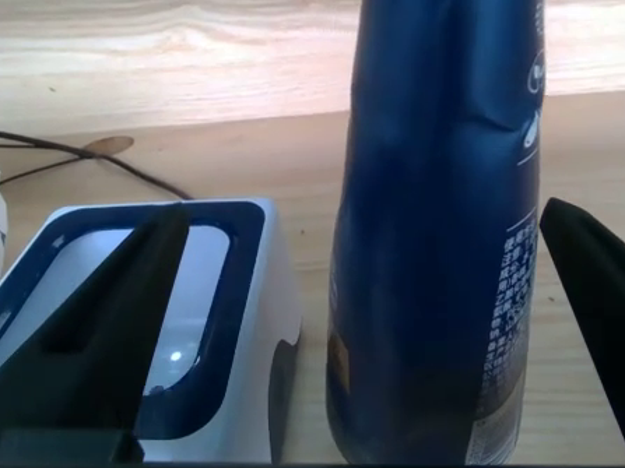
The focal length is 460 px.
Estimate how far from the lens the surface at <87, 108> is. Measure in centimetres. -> approx. 44.9cm
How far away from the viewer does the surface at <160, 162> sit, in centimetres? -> approx. 39.0cm
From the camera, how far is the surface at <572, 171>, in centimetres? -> approx. 30.4cm
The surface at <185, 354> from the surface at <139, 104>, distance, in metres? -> approx. 0.375m
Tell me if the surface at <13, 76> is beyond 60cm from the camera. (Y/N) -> N
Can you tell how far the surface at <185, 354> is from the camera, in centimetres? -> approx. 12.9cm
